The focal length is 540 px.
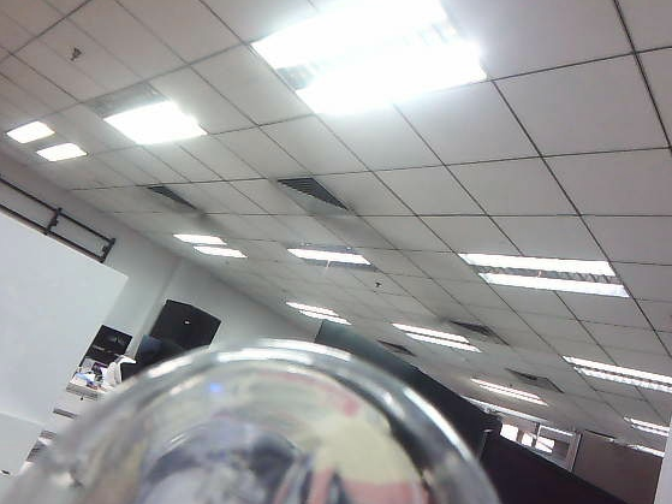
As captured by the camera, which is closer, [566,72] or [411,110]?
[566,72]

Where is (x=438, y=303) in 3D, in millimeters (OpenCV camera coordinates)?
(1110, 562, 5912)

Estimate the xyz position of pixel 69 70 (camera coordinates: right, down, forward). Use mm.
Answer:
(-1918, -1305, 3962)

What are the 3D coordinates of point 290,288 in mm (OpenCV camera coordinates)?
(-628, 496, 7471)

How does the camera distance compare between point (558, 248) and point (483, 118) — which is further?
point (558, 248)

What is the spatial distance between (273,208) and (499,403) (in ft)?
17.109

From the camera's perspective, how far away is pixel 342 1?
7.941 feet

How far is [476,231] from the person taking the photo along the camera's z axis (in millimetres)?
3995

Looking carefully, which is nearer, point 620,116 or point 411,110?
point 620,116

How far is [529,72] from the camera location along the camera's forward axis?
94.46 inches

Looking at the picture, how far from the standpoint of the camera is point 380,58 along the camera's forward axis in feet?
8.690

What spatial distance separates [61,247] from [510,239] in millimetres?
3525

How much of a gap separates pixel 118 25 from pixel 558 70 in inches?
96.53

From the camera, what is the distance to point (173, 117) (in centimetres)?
404.1

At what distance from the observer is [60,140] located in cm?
539.1

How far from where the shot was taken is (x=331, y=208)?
4.589 m

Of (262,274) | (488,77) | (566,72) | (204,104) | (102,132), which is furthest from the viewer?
(262,274)

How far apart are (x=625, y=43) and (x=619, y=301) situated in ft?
8.762

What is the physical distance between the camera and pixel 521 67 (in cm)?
238.3

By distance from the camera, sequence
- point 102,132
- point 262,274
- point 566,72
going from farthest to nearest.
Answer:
point 262,274 → point 102,132 → point 566,72

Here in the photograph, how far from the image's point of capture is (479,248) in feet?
13.944

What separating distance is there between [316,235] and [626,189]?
298.3 centimetres

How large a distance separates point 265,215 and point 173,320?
2673mm
